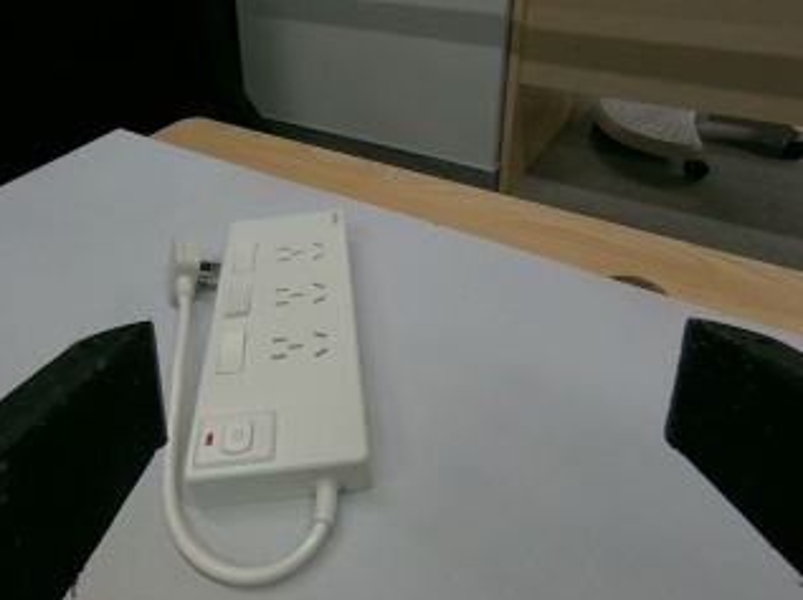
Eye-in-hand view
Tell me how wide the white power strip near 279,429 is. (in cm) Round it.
8 cm
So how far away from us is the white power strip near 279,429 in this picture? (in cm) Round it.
27 cm
